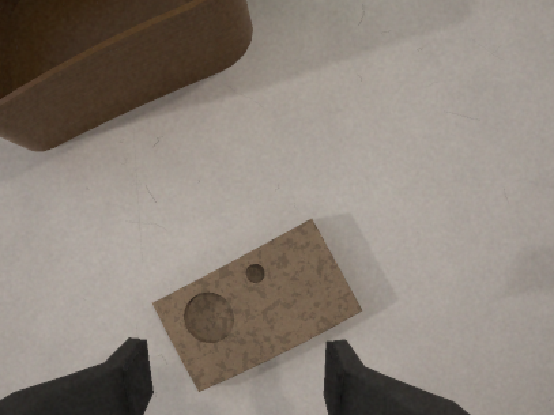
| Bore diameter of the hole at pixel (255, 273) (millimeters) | 9 |
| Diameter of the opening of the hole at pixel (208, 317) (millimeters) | 26 |
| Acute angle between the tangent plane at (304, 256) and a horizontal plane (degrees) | 0 |
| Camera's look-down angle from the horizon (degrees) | 81 |
